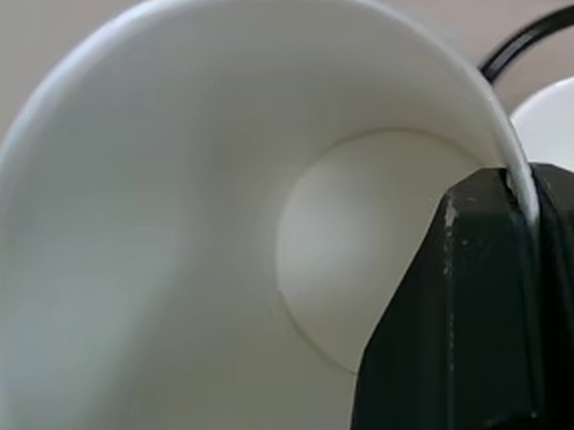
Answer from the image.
For point 539,223 versus point 363,229, the deeper object is point 363,229.
In this image, the depth of point 105,55 is roughly 10 cm.
Looking through the camera, point 61,339 is about 11 cm away.
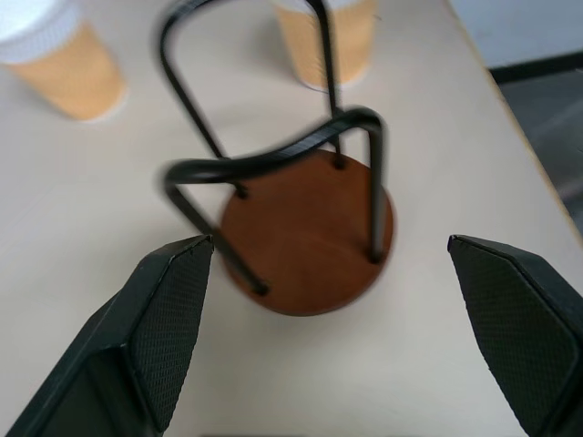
For point 486,310 versus point 72,112, the deeper object is point 72,112.
In this image, the depth of point 25,48 is roughly 24 cm.
Looking through the camera, point 183,242 is about 9 cm away.
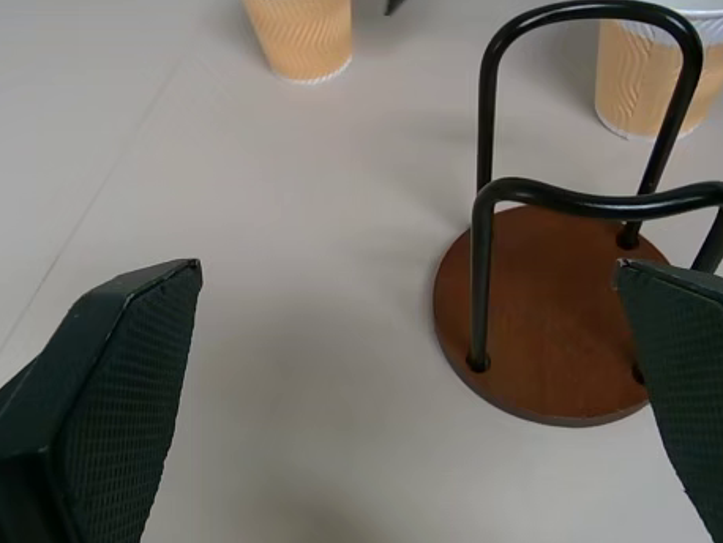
For point 18,237 versus point 406,436, the deeper object is point 18,237.
In this image, the depth of point 595,253 is roughly 28 cm.
Looking through the camera, point 160,90 is about 40 cm away.
